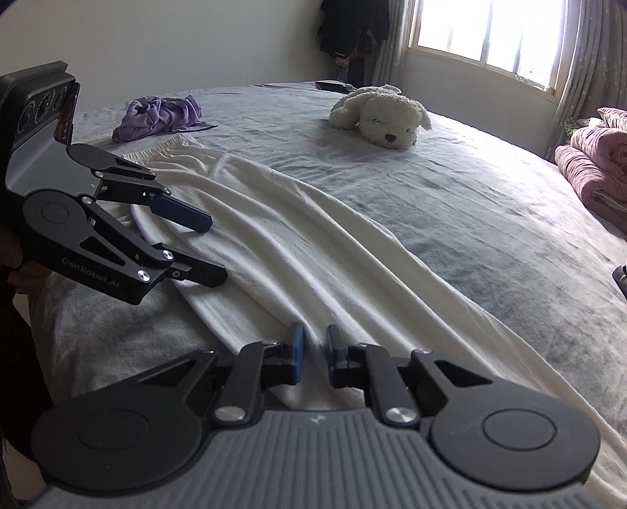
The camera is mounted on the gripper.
* **farther object (the purple garment near [161, 116] | the surface at [256, 354]):** the purple garment near [161, 116]
* **the surface at [316, 38] compared to the surface at [540, 328], nearer:** the surface at [540, 328]
* **range to the surface at [145, 93]:** 133.7 centimetres
* **the surface at [68, 259] depth value:** 10.2 centimetres
* **the surface at [560, 305] distance from lens:** 21.9 centimetres
* **the surface at [448, 33] depth:** 186.5 centimetres
* **the surface at [145, 93] distance from the surface at [540, 328]:** 199.4 centimetres
